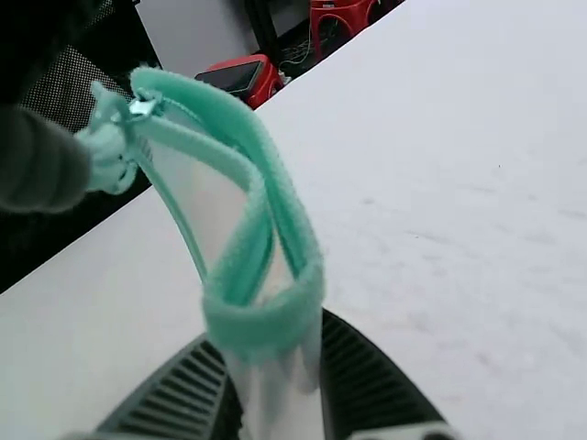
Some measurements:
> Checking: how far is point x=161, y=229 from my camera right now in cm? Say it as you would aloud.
thirty-one centimetres
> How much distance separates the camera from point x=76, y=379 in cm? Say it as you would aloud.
twenty-seven centimetres
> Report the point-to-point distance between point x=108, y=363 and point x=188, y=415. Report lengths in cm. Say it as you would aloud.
twenty-one centimetres
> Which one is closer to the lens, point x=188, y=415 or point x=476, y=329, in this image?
point x=188, y=415
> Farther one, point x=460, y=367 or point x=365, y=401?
point x=460, y=367
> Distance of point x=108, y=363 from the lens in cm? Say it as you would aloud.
twenty-seven centimetres
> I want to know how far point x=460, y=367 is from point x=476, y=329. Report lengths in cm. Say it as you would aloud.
two centimetres
